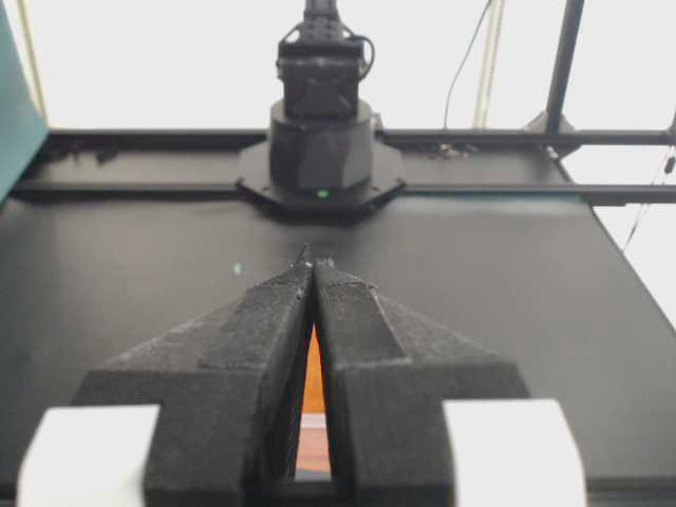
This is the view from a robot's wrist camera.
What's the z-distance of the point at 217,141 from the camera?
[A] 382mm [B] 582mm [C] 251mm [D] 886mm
D

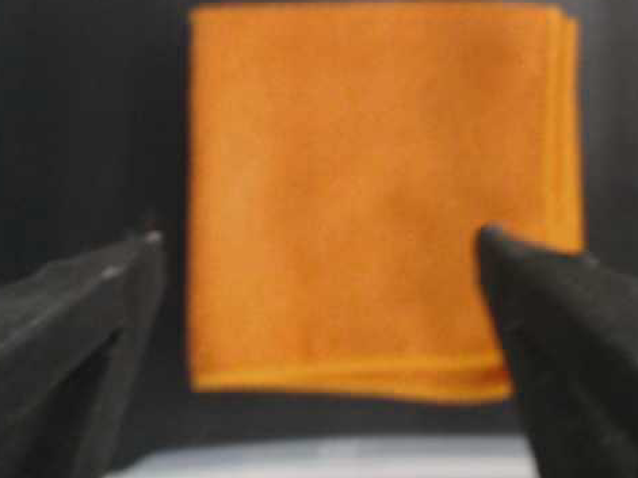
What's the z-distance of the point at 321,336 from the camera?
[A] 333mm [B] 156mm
A

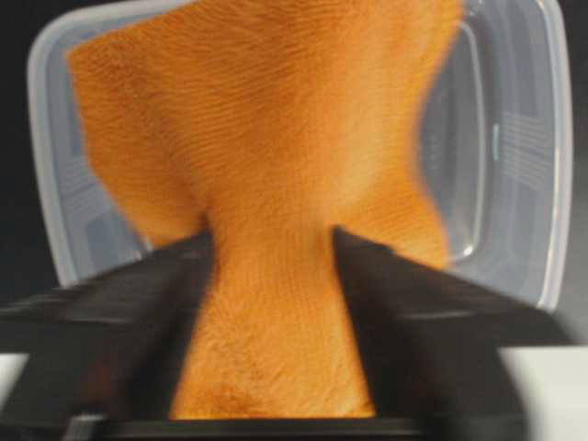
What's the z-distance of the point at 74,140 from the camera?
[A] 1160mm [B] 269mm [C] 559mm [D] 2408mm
B

